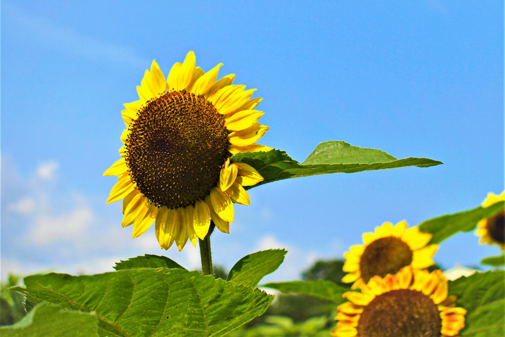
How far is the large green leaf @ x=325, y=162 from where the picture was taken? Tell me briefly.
Roughly 569 millimetres from the viewpoint.
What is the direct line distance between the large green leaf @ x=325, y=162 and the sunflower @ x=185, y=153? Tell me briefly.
Close to 141 millimetres.
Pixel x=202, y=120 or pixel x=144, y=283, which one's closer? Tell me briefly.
Pixel x=144, y=283, by the look of it.
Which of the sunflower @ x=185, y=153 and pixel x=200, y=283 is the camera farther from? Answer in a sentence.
The sunflower @ x=185, y=153 is more distant.
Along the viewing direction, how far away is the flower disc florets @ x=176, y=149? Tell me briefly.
Maybe 639 millimetres.
